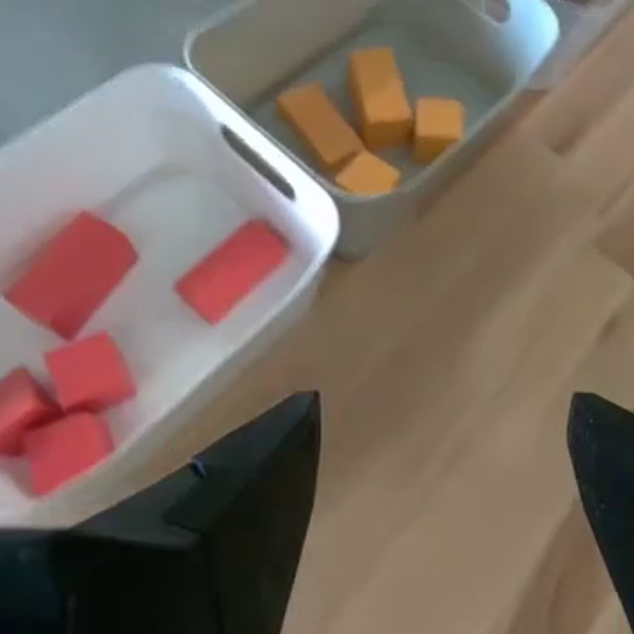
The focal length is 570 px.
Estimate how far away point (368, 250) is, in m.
0.353
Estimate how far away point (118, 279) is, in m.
0.320
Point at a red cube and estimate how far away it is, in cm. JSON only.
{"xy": [13, 405], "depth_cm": 26.7}
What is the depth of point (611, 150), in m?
0.416
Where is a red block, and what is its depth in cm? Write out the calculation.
Pixel: (83, 263)
Endpoints: (35, 319), (112, 227)
Size in pixels = √((112 - 35)² + (319 - 227)²) = 120 px
True size ≈ 6.2 cm
Distance from the camera = focal length · true size / size in pixels = 570 · 6.2 / 120 = 29.4 cm
